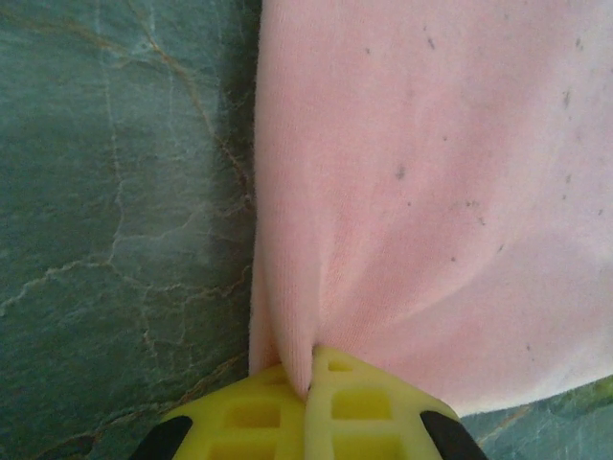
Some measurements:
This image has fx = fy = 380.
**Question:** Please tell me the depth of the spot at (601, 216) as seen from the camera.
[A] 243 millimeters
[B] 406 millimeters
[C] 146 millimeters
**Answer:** C

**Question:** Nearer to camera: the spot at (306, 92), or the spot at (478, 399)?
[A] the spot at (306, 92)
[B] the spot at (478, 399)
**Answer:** A

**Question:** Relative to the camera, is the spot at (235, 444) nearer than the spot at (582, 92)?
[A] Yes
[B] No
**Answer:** A

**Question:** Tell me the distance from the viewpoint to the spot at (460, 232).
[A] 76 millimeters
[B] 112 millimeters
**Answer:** B

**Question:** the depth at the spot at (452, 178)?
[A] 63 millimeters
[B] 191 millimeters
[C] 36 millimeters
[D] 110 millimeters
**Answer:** D

